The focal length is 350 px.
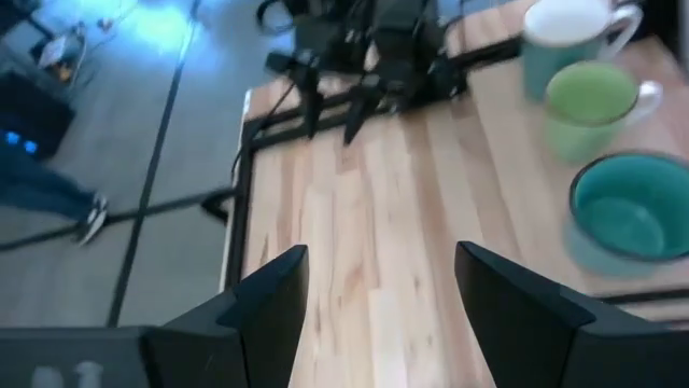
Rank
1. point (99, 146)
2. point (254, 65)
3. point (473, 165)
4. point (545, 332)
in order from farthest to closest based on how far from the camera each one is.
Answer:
point (99, 146), point (254, 65), point (473, 165), point (545, 332)

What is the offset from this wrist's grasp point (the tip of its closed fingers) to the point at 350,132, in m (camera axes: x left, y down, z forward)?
(0.007, -0.099, 0.316)

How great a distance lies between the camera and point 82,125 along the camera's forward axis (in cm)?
282.6

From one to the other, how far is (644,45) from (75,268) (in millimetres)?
2652

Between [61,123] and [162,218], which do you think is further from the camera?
[61,123]

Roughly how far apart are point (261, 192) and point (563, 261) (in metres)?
0.509

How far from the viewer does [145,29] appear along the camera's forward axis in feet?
10.594

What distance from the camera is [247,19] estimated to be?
267.1cm

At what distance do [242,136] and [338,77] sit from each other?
0.375 m

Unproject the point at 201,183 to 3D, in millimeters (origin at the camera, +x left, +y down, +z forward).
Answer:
(844, -81, 2013)

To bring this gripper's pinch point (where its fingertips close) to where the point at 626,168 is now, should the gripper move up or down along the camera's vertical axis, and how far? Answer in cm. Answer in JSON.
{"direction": "up", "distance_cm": 4.9}

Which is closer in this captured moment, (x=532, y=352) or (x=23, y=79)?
(x=532, y=352)

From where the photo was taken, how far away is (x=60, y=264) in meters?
2.120

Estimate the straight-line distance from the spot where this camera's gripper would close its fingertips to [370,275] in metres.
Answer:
0.427

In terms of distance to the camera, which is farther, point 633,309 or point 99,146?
point 99,146

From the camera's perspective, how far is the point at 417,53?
53.1 cm

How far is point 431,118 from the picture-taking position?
61.3cm

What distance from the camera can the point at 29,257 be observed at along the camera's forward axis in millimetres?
2264

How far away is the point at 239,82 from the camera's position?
7.656ft

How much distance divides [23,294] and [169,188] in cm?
111.8

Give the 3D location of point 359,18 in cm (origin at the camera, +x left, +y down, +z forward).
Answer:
(-1.3, -20.5, 39.9)

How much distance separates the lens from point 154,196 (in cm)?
210.3

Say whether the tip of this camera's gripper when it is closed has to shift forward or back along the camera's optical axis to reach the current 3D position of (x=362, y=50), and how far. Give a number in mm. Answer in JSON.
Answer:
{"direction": "forward", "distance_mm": 298}

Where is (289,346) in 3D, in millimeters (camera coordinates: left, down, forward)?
(14, 36, 84)

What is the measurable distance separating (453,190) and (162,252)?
70.77 inches

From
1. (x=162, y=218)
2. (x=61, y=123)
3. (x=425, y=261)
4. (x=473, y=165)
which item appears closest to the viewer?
(x=425, y=261)

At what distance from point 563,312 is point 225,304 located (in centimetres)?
6.3
